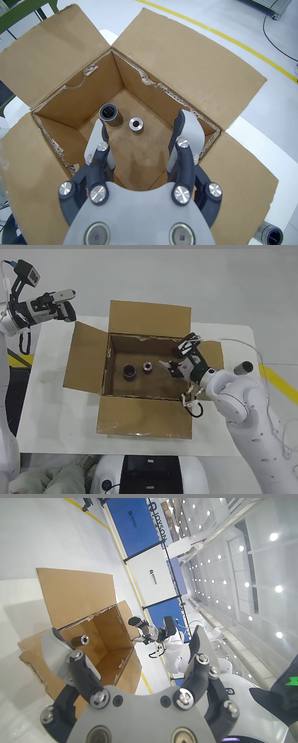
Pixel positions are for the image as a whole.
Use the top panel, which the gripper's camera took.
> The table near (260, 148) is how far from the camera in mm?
313 millimetres, roughly.
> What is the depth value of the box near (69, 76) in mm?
The depth is 237 millimetres.
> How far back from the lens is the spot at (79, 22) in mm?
Approximately 229 millimetres.
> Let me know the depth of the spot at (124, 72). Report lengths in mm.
Close to 310 millimetres.
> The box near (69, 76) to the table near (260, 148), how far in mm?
That's roughly 560 millimetres.
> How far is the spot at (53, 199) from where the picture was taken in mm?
Depth: 161 millimetres.
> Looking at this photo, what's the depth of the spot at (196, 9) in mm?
Maybe 1588 millimetres.
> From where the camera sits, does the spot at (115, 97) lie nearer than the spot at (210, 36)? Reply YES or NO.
YES
